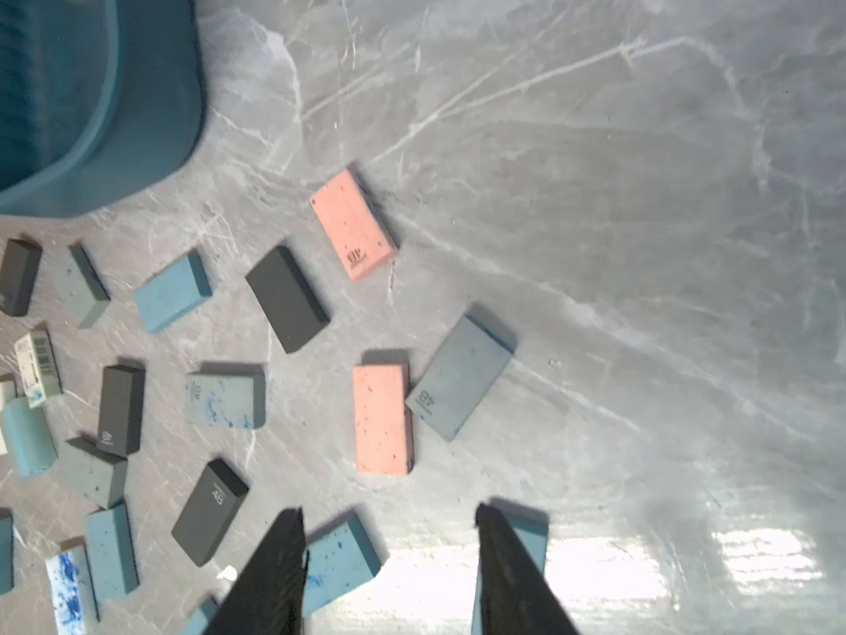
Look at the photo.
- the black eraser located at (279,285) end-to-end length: 1.8 in
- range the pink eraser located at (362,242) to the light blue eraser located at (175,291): 4.5 in
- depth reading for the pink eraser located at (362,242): 8.4 in
